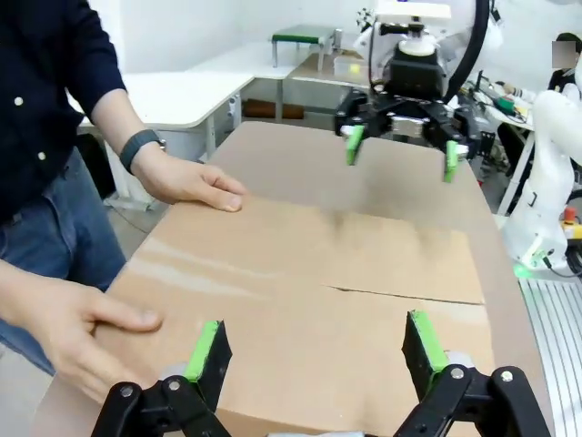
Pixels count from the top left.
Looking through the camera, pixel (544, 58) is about 235.1 cm away.
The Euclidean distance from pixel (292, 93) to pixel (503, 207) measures 223.5 cm.
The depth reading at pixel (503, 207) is 181.6 cm.
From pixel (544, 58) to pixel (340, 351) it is 376.6 cm.
